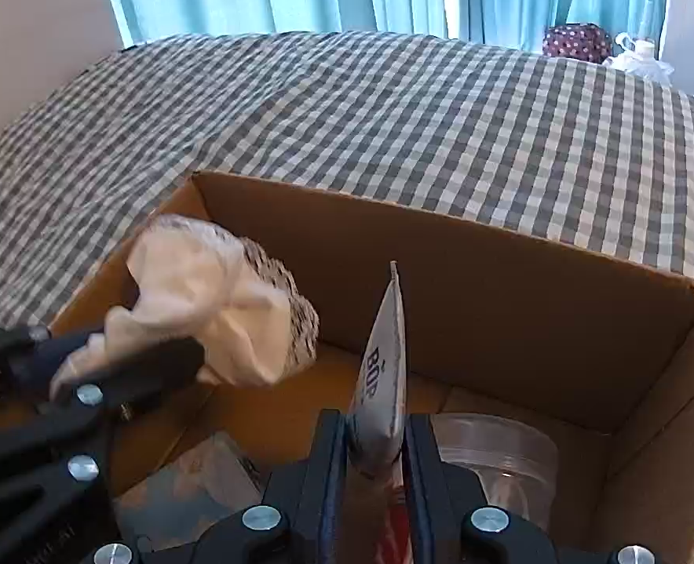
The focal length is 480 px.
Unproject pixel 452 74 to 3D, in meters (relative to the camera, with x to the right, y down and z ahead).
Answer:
(0.094, -0.190, 0.407)

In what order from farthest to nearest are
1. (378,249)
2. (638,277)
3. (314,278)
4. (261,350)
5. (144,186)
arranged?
1. (144,186)
2. (314,278)
3. (378,249)
4. (261,350)
5. (638,277)

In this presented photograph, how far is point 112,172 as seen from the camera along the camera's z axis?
426 mm

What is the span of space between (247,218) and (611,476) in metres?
0.194

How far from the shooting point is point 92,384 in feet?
0.402

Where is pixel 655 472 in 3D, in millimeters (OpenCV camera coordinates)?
(98, 61, 123)

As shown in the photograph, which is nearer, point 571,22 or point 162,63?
point 162,63

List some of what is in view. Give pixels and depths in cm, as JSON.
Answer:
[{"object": "white tube", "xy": [385, 378], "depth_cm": 10.0}]

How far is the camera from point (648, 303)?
0.134 m

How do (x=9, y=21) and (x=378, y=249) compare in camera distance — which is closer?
(x=378, y=249)

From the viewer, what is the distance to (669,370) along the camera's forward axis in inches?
5.63

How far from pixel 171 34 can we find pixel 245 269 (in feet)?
3.054

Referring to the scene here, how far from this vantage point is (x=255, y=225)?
0.683 ft

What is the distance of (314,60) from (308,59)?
4.7cm

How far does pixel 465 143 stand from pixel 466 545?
1.030ft

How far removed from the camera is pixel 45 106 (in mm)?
560

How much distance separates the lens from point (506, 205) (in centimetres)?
30.1

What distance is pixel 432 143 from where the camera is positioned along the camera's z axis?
1.138 ft
